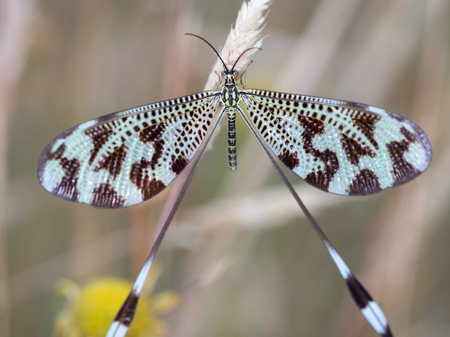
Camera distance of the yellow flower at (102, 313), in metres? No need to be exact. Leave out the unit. 0.12
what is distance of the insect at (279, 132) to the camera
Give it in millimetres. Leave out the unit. 108
